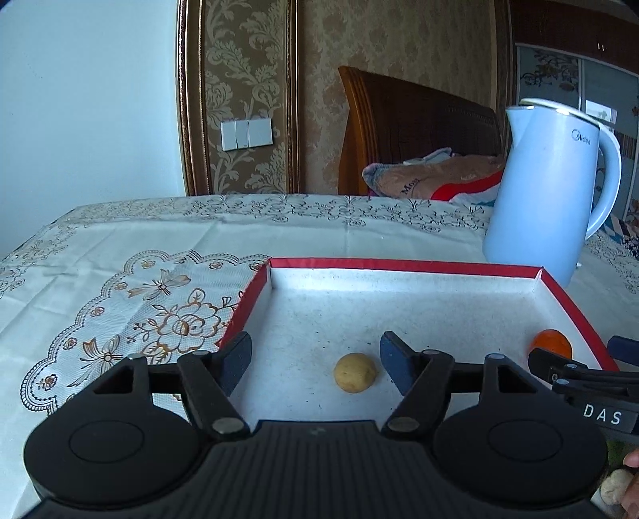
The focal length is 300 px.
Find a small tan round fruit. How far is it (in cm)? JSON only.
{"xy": [354, 372], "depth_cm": 18.6}
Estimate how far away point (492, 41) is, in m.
1.68
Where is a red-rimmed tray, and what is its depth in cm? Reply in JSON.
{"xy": [439, 267], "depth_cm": 28.3}
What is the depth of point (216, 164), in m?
0.83
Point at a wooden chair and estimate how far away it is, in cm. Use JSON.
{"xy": [419, 128], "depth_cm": 126.3}
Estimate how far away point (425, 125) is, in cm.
129.1
